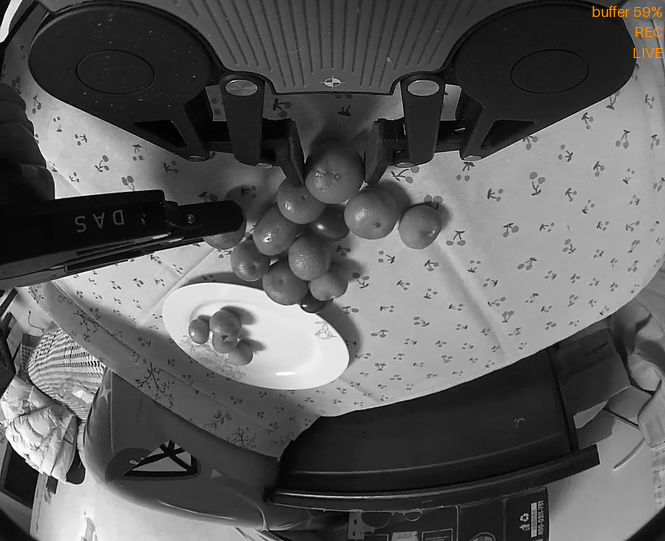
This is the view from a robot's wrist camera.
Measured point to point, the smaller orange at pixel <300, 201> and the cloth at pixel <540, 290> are 0.23 m apart.
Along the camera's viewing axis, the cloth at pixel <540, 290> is 0.24 m out.
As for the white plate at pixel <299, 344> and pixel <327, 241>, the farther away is the white plate at pixel <299, 344>.
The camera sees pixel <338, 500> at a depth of 0.34 m.
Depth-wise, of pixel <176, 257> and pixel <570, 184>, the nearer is pixel <570, 184>.
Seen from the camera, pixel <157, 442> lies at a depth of 0.29 m.
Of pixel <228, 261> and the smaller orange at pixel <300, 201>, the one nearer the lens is the smaller orange at pixel <300, 201>.
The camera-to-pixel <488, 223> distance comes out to 0.20 m.
